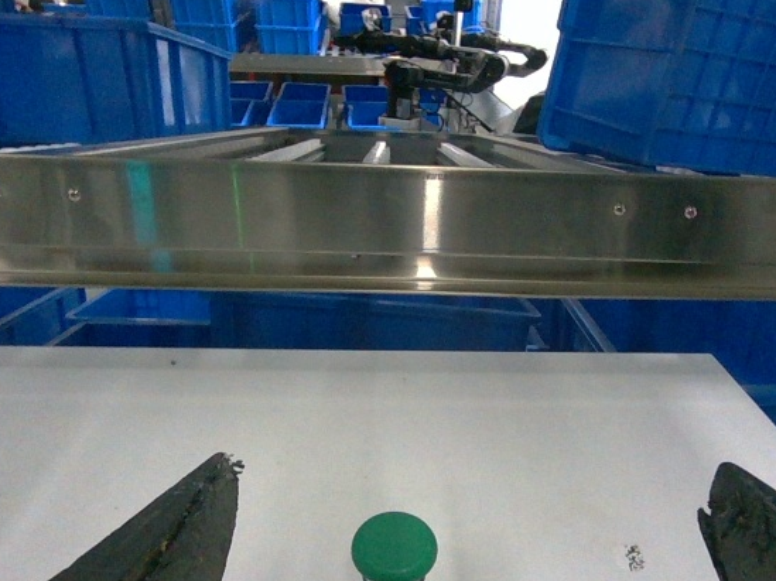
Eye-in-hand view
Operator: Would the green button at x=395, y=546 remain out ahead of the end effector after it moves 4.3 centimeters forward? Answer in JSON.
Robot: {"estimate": true}
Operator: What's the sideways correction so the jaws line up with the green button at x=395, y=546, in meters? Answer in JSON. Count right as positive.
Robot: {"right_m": -0.020}
